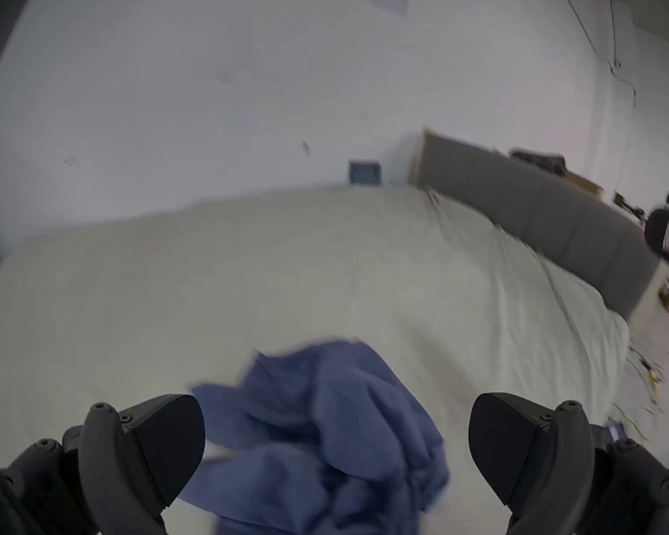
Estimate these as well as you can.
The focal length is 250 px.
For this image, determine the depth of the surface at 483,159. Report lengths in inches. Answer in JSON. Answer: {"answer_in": 33.3}
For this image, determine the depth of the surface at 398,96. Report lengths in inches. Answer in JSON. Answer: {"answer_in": 40.8}
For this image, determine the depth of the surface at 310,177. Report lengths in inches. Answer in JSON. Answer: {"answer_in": 42.6}
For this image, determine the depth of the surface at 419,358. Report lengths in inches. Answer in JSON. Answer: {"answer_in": 15.9}
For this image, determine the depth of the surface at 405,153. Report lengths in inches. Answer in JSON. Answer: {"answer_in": 48.3}
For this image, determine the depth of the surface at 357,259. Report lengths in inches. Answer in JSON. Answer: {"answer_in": 25.6}
